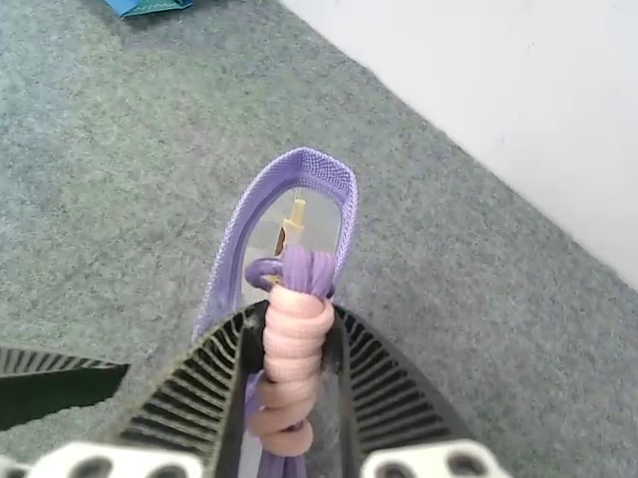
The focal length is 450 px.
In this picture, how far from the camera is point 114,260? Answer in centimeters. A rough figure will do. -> About 37 centimeters from the camera.
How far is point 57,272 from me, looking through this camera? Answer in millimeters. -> 356 millimeters, roughly.
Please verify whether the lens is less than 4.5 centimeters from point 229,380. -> nope
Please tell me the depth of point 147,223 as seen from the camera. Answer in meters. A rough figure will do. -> I'd say 0.39 meters.
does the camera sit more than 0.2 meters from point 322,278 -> nope
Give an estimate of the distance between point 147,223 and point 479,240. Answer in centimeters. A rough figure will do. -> roughly 30 centimeters
